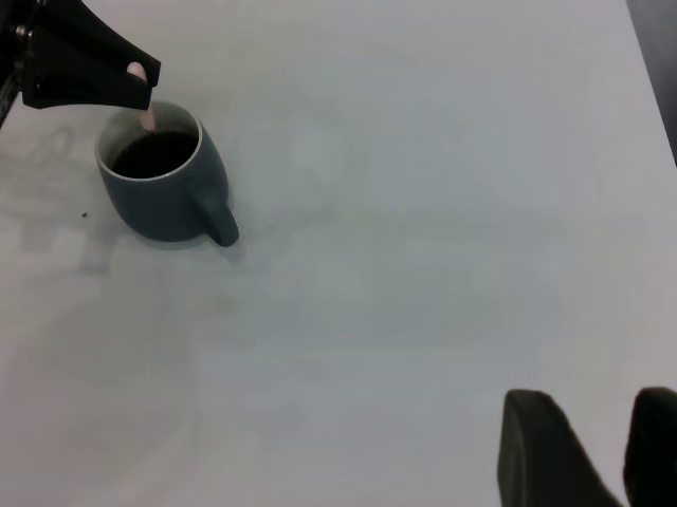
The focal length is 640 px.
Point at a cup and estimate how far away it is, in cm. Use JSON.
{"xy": [160, 194], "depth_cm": 49.1}
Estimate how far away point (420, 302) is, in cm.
52.1
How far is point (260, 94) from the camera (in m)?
0.631
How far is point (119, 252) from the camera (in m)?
0.540
